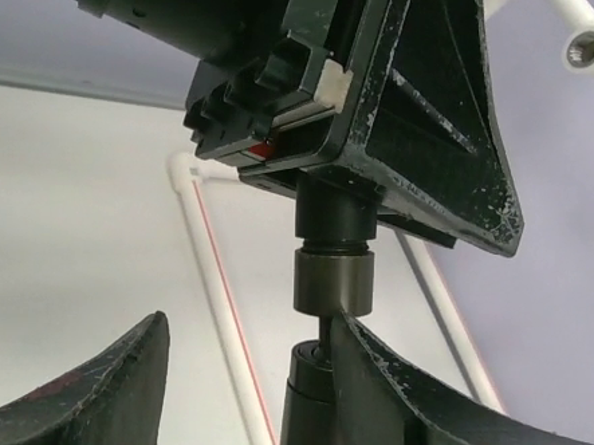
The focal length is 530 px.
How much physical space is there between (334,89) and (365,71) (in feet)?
0.035

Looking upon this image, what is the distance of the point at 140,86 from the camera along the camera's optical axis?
725 mm

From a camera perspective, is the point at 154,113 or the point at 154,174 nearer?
the point at 154,174

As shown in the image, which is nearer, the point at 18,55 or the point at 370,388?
the point at 370,388

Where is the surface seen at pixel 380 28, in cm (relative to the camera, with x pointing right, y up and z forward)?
(1.8, 4.1, 11.6)

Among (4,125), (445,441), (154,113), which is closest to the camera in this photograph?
(445,441)

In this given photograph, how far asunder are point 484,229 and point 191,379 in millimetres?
408

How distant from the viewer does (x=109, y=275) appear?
51.0cm

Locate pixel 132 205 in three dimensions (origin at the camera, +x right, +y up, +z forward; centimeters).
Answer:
(-18.2, 1.8, 57.0)

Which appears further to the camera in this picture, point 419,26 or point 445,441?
point 419,26

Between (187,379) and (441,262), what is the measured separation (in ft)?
1.548

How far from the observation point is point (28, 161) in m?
0.525

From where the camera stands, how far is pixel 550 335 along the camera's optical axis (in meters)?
0.699

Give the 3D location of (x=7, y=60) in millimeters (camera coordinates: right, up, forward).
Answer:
(-347, 194, 616)

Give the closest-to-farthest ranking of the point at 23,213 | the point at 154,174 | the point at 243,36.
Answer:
the point at 243,36 < the point at 23,213 < the point at 154,174

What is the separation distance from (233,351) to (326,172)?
43.0 centimetres

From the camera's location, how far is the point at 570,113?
69.0 cm

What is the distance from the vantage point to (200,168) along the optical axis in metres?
0.624

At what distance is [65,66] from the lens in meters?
0.655

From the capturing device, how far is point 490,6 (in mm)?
543

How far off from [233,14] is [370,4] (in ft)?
0.102

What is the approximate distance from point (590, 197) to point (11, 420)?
723 mm

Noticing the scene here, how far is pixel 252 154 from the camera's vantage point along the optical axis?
0.136 m
